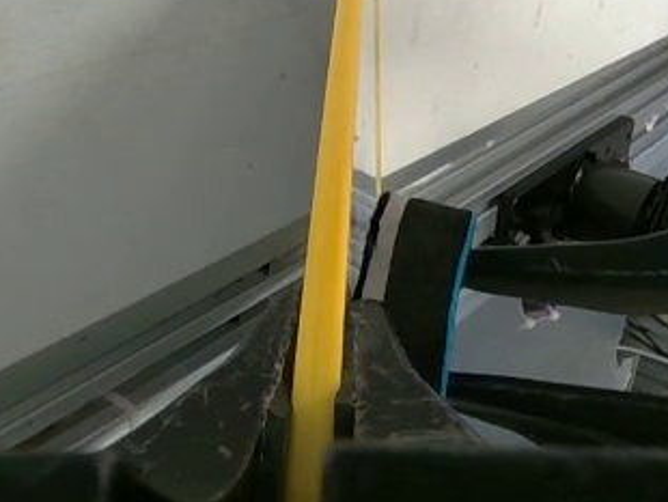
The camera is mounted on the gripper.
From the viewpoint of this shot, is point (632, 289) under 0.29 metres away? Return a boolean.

true

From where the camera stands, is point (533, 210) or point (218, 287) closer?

point (218, 287)

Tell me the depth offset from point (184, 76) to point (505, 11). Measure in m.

0.162 metres

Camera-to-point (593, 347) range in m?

0.838 metres

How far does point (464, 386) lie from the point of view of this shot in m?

0.175 metres

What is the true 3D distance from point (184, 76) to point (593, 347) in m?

0.647 metres

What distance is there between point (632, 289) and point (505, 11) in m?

0.315 metres

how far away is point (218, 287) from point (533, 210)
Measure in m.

0.291 metres

